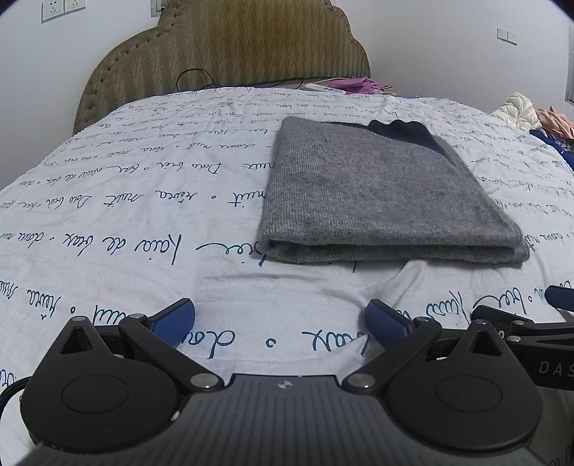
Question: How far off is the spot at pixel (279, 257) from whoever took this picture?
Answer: around 16.3 cm

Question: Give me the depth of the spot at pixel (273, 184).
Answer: around 20.4 cm

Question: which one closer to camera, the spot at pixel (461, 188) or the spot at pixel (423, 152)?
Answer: the spot at pixel (461, 188)

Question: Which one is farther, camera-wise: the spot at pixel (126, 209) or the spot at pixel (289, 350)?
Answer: the spot at pixel (126, 209)

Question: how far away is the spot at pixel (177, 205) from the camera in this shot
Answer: around 21.5 cm

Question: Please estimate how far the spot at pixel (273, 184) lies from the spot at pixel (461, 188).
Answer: around 16.4 cm

